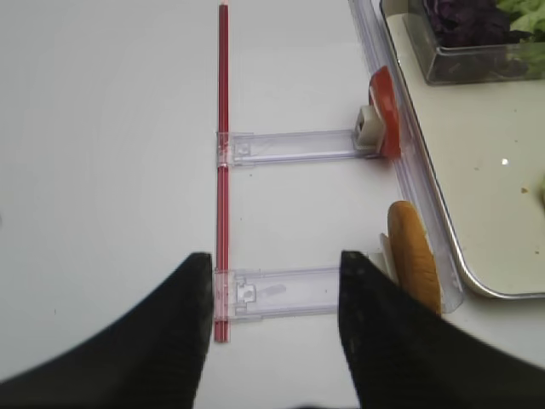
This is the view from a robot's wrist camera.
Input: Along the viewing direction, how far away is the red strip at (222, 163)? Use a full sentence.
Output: The depth at the red strip at (222, 163) is 39.6 cm.
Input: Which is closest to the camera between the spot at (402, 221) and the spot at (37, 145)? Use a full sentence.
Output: When the spot at (402, 221) and the spot at (37, 145) are compared by distance to the camera, the closer is the spot at (402, 221).
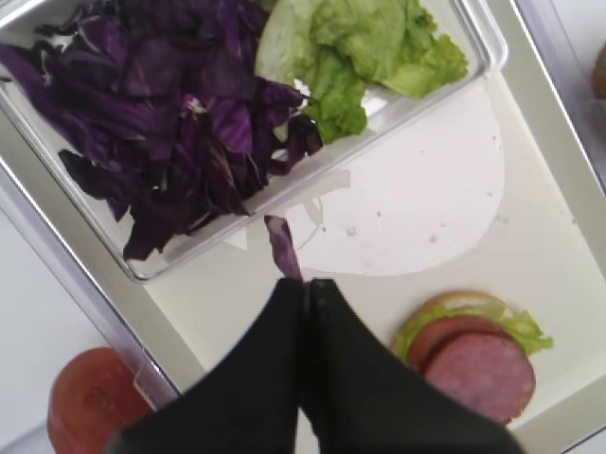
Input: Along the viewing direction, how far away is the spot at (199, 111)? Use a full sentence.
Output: The depth at the spot at (199, 111) is 21.8 cm.
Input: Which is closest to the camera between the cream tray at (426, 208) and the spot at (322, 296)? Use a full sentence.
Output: When the cream tray at (426, 208) and the spot at (322, 296) are compared by distance to the camera, the closer is the spot at (322, 296).
